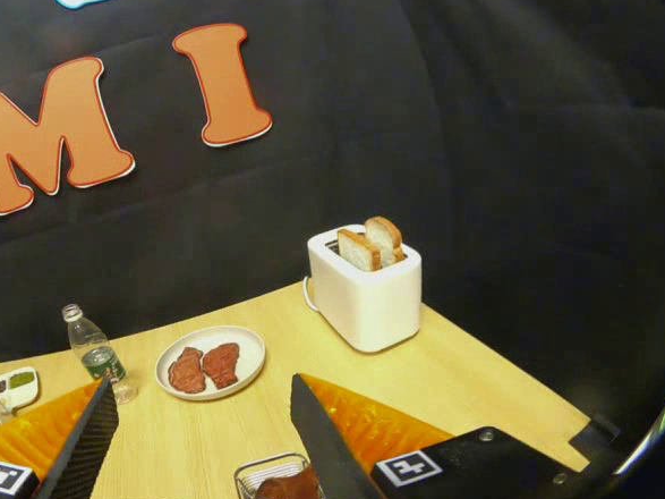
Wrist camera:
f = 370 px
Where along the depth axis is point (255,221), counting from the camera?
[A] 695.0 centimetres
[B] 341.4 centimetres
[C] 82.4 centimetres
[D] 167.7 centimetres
C
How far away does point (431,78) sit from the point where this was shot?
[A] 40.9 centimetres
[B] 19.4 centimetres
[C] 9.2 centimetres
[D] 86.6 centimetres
D
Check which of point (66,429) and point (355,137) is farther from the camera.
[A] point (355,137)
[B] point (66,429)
A
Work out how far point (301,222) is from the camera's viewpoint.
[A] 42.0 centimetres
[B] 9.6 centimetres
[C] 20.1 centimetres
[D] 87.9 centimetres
D
